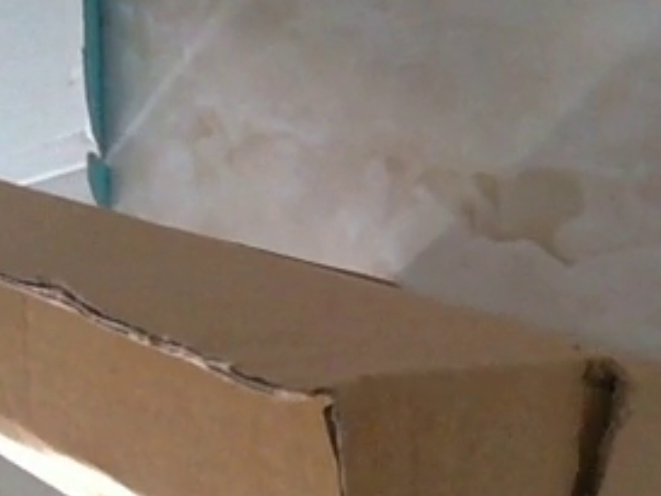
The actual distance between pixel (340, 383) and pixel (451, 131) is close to 9.6 inches.
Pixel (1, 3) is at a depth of 19.1 inches.
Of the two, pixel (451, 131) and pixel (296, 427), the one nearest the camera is pixel (296, 427).
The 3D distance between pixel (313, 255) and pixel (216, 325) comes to 9.6 inches.
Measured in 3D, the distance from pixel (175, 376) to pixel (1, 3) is 15.3 inches.
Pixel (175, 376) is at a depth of 6.0 inches.
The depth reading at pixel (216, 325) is 4.1 inches.
